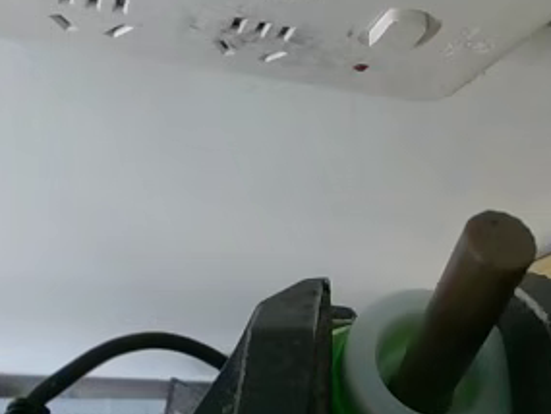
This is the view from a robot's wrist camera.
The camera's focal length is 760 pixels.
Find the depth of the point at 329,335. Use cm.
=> 8.3
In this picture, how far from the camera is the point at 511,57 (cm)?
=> 25.0
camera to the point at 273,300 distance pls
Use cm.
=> 8.7
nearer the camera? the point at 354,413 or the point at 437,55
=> point at 354,413
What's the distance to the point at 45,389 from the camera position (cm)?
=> 22.0
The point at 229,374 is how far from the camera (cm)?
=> 7.4
